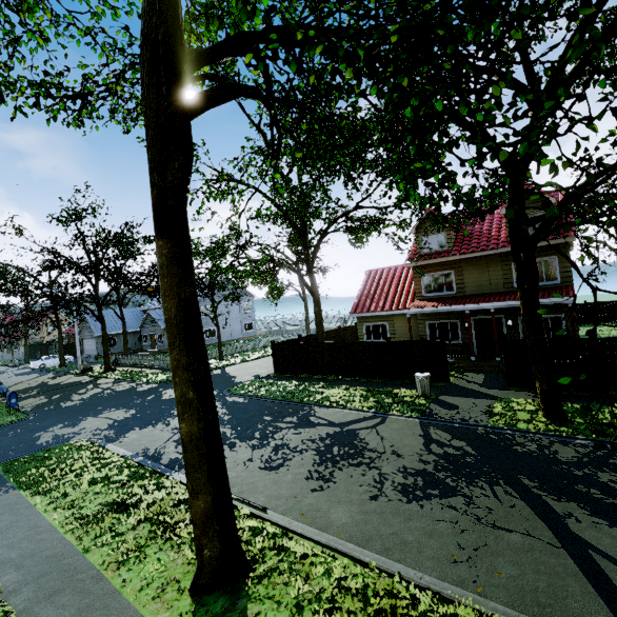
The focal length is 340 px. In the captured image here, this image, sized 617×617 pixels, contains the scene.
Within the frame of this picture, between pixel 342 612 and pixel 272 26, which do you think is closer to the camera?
pixel 342 612

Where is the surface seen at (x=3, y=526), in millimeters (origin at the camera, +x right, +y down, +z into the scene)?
(-7323, 5239, 8079)

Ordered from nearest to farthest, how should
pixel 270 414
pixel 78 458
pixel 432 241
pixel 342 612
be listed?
pixel 342 612 < pixel 78 458 < pixel 270 414 < pixel 432 241

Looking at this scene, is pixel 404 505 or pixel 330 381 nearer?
pixel 404 505

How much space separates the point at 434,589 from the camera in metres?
5.37

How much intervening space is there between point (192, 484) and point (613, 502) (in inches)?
324

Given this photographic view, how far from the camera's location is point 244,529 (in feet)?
23.8

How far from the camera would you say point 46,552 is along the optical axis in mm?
6975

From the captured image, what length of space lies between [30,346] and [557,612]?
246 ft

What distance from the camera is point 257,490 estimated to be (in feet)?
28.8

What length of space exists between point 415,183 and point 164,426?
45.1 feet

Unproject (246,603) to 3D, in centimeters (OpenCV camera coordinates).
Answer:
(-97, 460, 536)

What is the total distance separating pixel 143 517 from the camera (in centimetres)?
793

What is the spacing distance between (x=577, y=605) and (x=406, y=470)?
4264mm

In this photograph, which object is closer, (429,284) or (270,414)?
(270,414)

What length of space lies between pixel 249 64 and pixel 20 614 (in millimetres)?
13068

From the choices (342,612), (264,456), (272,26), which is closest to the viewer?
(342,612)

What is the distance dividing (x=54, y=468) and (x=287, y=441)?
307 inches

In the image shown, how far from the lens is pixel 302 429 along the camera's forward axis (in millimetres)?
12695

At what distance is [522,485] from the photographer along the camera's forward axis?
25.7ft

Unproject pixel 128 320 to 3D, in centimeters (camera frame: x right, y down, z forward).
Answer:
(-2665, 177, 4948)

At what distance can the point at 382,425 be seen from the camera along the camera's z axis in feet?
40.1

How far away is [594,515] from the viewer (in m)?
6.68
